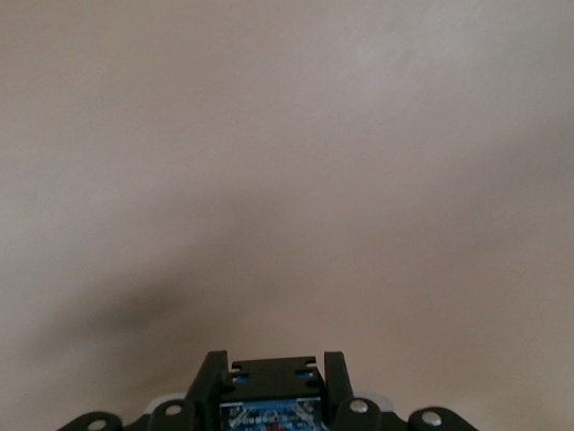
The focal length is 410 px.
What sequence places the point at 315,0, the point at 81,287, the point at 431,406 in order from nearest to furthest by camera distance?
the point at 315,0, the point at 81,287, the point at 431,406

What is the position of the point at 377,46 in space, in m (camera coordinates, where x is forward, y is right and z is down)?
(0.396, 0.088, -0.164)

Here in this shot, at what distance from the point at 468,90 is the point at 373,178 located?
0.13m

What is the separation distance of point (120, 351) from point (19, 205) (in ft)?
0.61

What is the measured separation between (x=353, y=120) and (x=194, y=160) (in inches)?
6.48

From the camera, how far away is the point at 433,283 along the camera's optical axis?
0.45m

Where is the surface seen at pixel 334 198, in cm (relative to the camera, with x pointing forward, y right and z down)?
(42.7, 4.9, -1.8)

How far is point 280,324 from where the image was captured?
45.4 cm

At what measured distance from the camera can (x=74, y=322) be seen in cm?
45.0

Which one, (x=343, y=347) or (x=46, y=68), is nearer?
(x=46, y=68)

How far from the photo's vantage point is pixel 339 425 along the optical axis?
0.11 meters

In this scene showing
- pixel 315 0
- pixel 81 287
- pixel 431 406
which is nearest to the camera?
pixel 315 0

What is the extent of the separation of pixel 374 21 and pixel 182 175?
0.788 feet

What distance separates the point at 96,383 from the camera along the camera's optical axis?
0.47 metres

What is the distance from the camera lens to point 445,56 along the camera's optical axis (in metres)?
0.40

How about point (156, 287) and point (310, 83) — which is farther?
point (156, 287)

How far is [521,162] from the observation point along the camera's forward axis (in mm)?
420

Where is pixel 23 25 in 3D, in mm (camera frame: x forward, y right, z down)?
(388, -243, -175)

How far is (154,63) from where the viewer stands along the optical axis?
39.7 centimetres

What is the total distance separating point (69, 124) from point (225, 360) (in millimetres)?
347

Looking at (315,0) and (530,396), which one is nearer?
(315,0)

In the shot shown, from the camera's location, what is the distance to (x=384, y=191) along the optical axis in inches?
16.75

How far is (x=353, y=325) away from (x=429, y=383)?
121 millimetres
